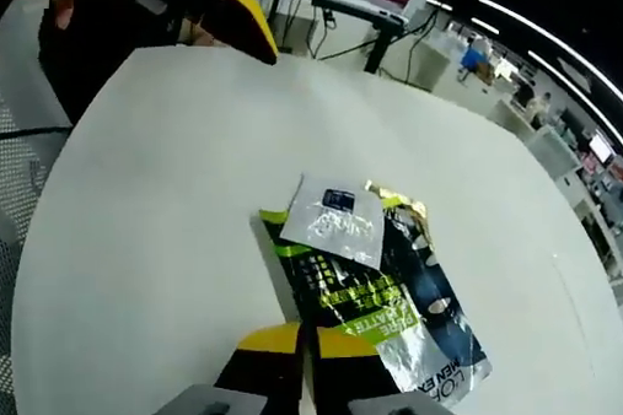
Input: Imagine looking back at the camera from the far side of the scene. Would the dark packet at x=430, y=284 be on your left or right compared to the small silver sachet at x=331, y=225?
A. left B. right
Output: A. left
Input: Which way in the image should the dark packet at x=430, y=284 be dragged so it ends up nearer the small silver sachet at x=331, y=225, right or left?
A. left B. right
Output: A. left
